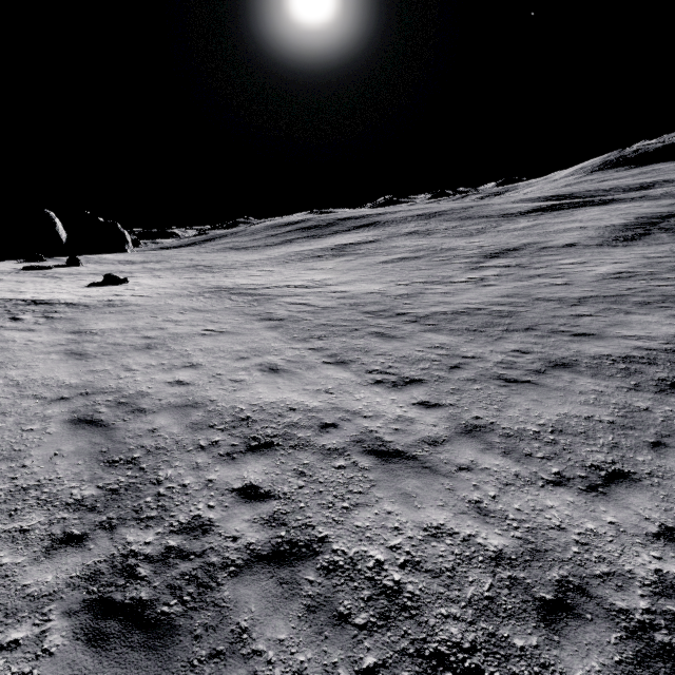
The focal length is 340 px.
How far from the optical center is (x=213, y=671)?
3.21 metres

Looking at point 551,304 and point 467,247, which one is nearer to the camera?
point 551,304

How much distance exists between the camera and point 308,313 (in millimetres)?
14406

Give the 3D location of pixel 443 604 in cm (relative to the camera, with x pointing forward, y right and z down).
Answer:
(373, 117, 295)

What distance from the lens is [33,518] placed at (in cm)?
465

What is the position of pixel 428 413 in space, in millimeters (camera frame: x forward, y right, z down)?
(7184, 1942, 1628)

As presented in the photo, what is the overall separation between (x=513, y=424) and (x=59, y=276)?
35756 mm

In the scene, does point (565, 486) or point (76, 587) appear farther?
point (565, 486)

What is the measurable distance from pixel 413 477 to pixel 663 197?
187ft

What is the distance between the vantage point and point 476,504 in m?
4.97

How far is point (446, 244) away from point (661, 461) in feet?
99.6

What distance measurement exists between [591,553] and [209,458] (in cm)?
568

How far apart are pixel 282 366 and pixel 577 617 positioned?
735cm

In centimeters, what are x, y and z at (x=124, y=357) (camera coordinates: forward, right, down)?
(965, -608, 56)

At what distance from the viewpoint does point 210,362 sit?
945cm

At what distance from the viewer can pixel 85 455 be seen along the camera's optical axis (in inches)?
230

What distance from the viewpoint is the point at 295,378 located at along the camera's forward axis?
8.64m

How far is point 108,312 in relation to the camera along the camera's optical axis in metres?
14.6

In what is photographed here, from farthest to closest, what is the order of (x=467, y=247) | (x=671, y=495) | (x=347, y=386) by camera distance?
(x=467, y=247), (x=347, y=386), (x=671, y=495)

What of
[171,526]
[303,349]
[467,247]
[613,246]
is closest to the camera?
[171,526]

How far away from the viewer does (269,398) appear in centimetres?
764

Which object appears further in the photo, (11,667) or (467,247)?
(467,247)

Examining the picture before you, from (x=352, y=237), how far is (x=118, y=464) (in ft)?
163
